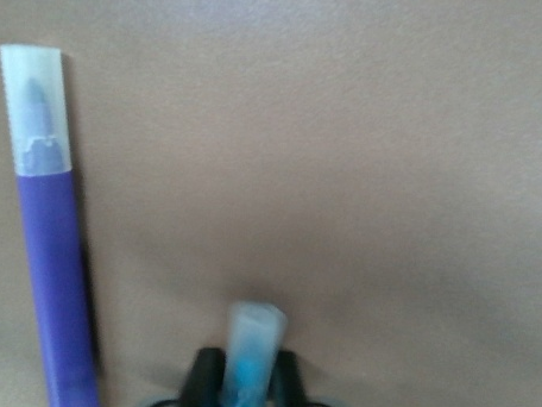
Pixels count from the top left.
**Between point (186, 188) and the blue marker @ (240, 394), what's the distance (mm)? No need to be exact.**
Roughly 65mm.

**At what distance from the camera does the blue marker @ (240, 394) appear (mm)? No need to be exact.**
The camera is 140mm from the blue marker @ (240, 394).

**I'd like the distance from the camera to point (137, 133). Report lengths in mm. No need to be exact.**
The camera is 138mm from point (137, 133).

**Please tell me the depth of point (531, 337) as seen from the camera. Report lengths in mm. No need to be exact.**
Its depth is about 145mm.

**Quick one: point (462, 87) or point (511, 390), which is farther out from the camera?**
I'd go with point (511, 390).

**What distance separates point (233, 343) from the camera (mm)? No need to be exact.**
Around 146mm.

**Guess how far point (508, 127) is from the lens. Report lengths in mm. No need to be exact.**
About 131mm.

